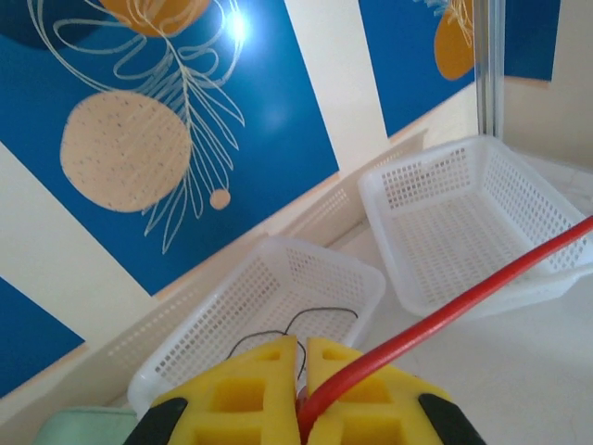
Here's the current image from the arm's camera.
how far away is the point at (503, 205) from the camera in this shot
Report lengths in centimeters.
64.3 centimeters.
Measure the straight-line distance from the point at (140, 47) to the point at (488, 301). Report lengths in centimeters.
They're about 54.7 centimeters apart.
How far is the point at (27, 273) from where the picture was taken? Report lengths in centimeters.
Roughly 51.1 centimeters from the viewpoint.
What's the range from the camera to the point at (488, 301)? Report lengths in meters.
It's about 0.452 meters away.
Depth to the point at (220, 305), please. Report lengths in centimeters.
Somewhere near 61.9 centimeters.
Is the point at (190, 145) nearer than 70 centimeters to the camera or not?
Yes
